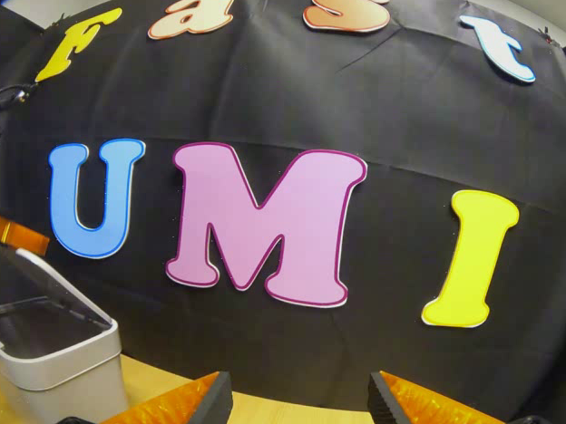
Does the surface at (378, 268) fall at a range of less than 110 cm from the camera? Yes
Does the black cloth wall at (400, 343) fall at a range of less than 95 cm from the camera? Yes
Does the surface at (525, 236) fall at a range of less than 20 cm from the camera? No
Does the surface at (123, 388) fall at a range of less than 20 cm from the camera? No
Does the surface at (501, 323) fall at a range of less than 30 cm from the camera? No
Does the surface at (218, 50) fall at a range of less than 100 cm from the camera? Yes
